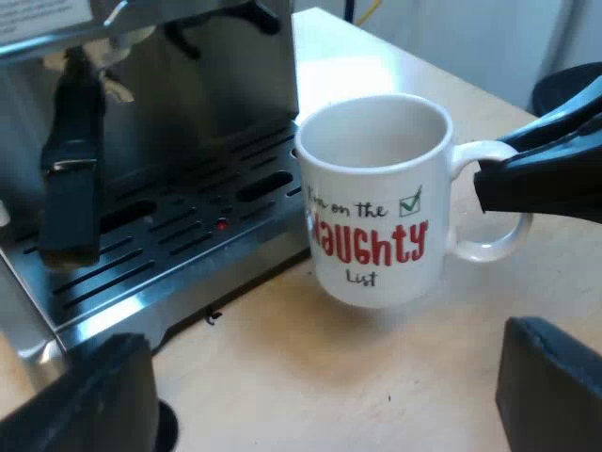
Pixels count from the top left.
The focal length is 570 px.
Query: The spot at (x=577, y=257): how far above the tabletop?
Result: 0.0 inches
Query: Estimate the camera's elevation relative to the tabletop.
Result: 13.8 inches
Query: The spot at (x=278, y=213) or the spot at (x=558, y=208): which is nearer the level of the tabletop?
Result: the spot at (x=278, y=213)
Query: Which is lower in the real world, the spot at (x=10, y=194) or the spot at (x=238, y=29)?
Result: the spot at (x=10, y=194)
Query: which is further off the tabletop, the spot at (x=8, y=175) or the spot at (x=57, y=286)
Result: the spot at (x=8, y=175)
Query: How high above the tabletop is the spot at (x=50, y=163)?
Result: 7.8 inches
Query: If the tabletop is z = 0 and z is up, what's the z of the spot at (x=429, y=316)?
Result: 0.0 inches
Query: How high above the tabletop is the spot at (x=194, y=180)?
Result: 2.2 inches
